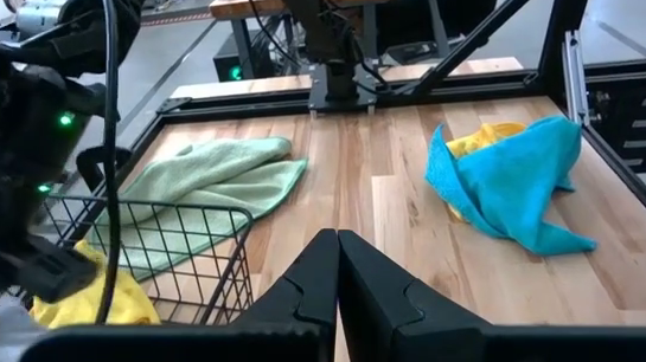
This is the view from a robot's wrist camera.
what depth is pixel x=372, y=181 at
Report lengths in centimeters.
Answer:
approximately 56.1 centimeters
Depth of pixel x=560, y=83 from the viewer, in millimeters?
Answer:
approximately 660 millimeters
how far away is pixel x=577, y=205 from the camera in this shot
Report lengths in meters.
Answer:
approximately 0.479 meters
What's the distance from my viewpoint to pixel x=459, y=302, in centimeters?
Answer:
approximately 39.2 centimeters
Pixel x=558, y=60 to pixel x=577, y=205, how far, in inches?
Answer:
approximately 11.5 inches
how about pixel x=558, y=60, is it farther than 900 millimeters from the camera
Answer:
no
